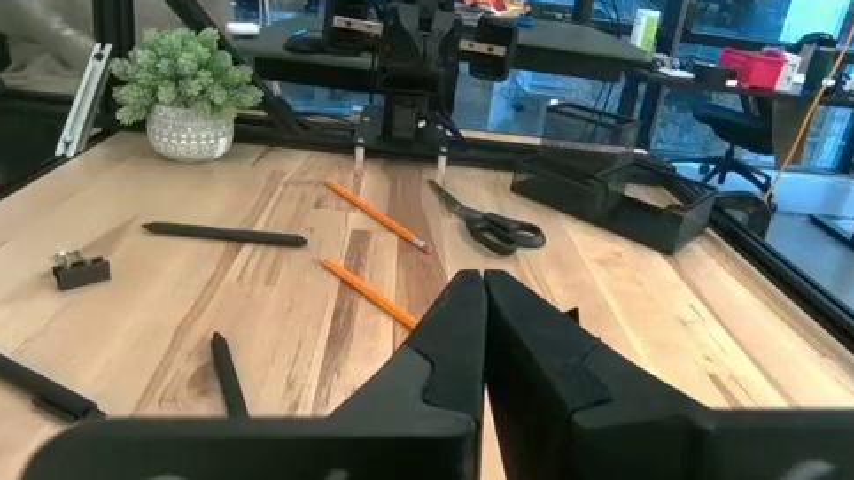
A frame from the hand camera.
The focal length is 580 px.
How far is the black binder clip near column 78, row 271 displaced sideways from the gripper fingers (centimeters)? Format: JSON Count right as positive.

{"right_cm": -26.1}

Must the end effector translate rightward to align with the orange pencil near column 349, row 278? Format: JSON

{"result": false}

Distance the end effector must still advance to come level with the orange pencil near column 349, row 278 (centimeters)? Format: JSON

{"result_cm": 30.4}

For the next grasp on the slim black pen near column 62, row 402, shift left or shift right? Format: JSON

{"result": "left"}

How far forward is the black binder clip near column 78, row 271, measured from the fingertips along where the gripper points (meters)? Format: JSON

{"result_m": 0.260}

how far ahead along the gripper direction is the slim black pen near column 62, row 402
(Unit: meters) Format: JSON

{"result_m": 0.143}

